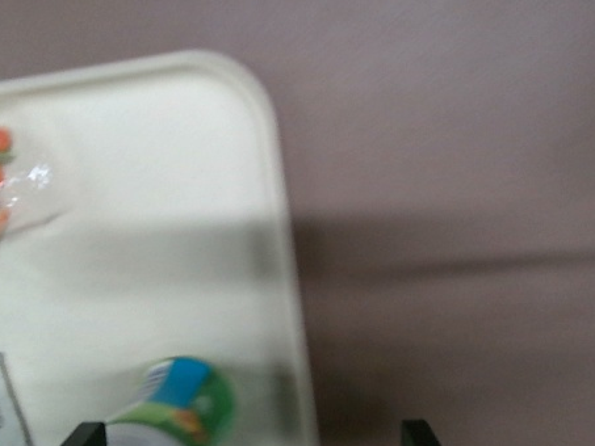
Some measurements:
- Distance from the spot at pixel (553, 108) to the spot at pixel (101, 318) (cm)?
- It comes to 22.5 cm.
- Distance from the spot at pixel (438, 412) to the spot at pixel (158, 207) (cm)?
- It comes to 16.4 cm.
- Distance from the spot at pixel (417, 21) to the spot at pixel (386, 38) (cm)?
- It comes to 1.4 cm.
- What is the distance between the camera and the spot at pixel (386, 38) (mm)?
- The depth is 216 mm.
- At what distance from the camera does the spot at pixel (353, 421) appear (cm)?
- 24.2 cm or so.
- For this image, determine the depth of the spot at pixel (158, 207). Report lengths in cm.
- The camera is 23.2 cm from the spot at pixel (158, 207).
